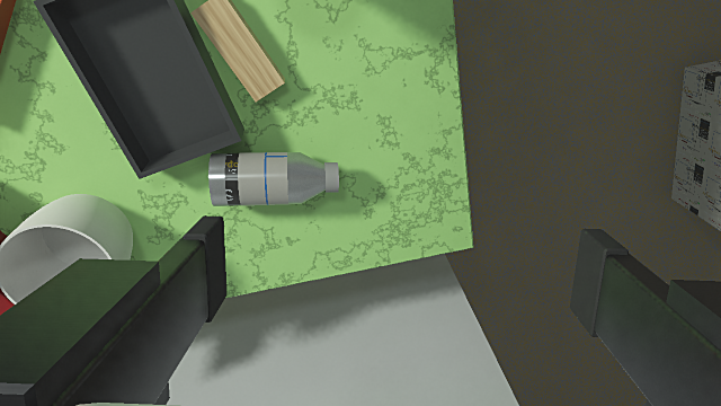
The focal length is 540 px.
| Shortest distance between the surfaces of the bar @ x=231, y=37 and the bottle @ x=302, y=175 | 2.0 inches |
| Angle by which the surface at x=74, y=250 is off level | 0 deg |
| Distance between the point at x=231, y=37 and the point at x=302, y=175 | 5.5 inches |
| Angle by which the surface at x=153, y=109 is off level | 0 deg |
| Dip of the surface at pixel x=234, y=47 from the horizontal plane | 0 deg |
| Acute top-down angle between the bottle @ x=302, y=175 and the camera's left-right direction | 1 deg |
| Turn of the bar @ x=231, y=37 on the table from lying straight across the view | 58 deg |
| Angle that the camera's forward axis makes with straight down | 26 deg |
